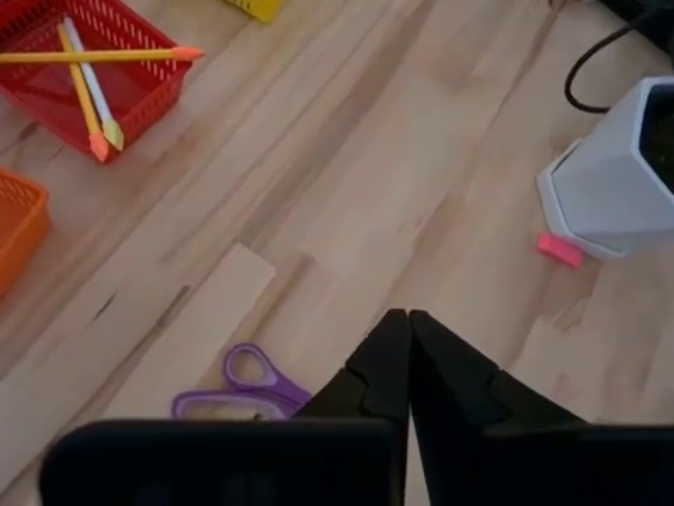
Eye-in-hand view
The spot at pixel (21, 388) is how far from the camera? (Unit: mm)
approx. 334 mm
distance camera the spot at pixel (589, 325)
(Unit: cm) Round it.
approx. 45 cm
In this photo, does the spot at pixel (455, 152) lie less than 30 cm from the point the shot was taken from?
no
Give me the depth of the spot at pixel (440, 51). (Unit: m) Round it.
approx. 0.50 m
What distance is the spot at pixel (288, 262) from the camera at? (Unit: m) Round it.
approx. 0.40 m
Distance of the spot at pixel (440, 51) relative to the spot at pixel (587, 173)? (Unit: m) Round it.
approx. 0.21 m
